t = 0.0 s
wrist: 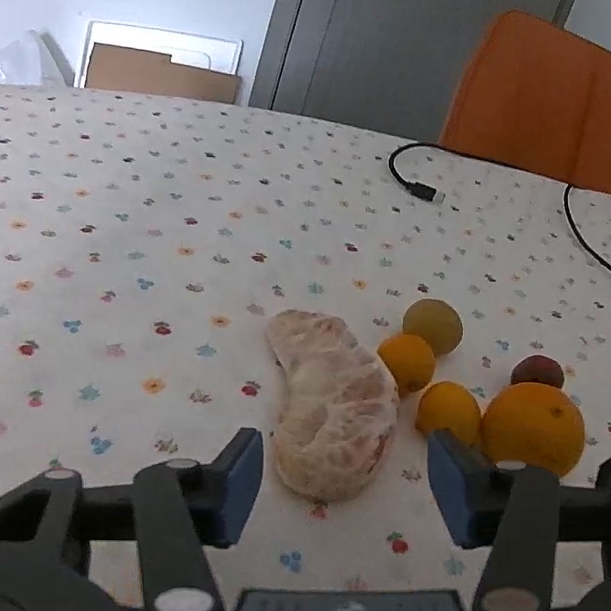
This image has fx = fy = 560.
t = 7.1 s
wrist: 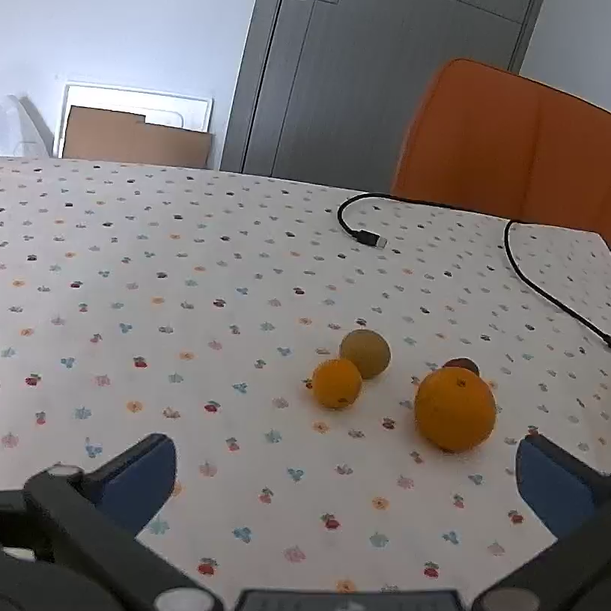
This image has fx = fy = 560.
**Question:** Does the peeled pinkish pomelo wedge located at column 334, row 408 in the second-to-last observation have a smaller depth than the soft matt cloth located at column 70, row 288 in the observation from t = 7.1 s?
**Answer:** yes

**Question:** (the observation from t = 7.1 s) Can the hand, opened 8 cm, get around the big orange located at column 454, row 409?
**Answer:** yes

